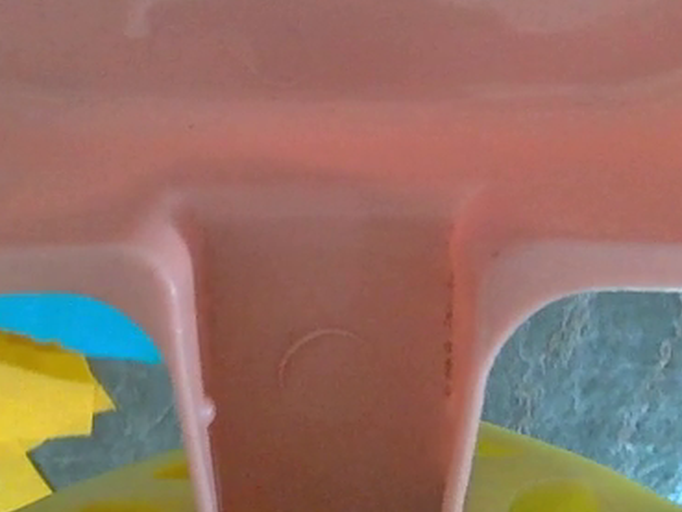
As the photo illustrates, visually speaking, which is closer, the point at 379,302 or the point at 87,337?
the point at 379,302

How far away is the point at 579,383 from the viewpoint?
17.8 centimetres

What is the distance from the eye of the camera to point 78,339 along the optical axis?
15.3 cm

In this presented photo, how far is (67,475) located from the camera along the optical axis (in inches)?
7.41

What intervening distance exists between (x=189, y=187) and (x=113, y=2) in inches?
1.15

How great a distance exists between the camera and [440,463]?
66mm

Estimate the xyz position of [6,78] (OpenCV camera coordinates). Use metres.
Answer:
(-0.037, -0.020, 0.079)

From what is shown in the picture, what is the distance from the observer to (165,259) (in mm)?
55

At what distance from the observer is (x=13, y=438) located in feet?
0.575

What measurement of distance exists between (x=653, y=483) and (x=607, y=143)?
16.2 cm

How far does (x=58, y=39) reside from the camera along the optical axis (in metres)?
0.078

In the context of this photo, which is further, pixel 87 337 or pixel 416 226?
pixel 87 337

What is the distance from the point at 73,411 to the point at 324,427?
0.404ft

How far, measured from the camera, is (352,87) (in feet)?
0.263

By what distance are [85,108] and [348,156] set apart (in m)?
0.032

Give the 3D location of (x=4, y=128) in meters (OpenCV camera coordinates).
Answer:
(-0.036, -0.013, 0.075)

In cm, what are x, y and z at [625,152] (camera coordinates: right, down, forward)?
(2.8, -1.0, 7.1)

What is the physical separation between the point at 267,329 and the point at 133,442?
13.5 centimetres

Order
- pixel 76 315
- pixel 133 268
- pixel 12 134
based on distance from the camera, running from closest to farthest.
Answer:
pixel 133 268, pixel 12 134, pixel 76 315

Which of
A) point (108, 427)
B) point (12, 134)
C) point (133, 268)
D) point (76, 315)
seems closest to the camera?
point (133, 268)

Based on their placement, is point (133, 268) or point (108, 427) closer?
point (133, 268)

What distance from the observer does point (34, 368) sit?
0.154 m

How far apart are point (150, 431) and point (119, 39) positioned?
0.123m
